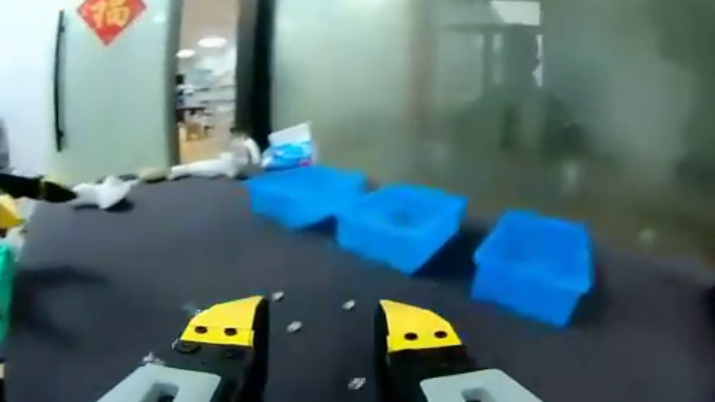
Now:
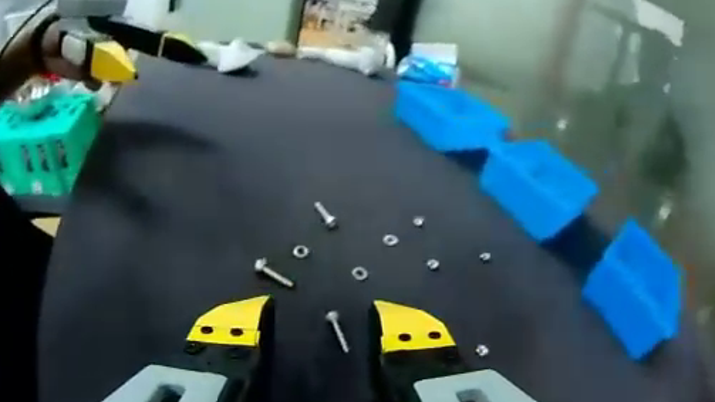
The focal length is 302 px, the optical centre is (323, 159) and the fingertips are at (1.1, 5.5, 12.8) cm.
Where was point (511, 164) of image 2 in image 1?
[362, 220]
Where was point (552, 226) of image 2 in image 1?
[421, 256]
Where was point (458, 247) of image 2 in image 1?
[321, 306]
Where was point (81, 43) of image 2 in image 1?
out of view
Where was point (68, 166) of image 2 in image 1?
[2, 318]
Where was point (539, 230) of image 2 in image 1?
[407, 265]
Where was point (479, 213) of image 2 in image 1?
[340, 270]
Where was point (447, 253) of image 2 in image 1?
[307, 315]
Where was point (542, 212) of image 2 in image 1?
[406, 248]
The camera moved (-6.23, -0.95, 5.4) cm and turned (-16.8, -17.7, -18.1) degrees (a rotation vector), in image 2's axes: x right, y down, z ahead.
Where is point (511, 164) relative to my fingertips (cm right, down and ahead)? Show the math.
In image 1: (362, 220)
Lens distortion: too large to triangulate
Depth ≈ 27.6 cm
Right of the camera ≈ 19.9 cm
Down from the camera ≈ 0.4 cm
From the fingertips = (right, down, depth) - fingertips = (19.9, 0.4, 27.6) - (1.1, 5.5, 12.8) = (18.8, -5.1, 14.8) cm
Between the fingers? no
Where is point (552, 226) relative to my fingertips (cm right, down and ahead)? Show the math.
In image 1: (421, 256)
Lens distortion: too large to triangulate
Depth ≈ 23.2 cm
Right of the camera ≈ 22.8 cm
Down from the camera ≈ 6.6 cm
From the fingertips = (right, down, depth) - fingertips = (22.8, 6.6, 23.2) - (1.1, 5.5, 12.8) = (21.7, 1.1, 10.4) cm
Between the fingers? no
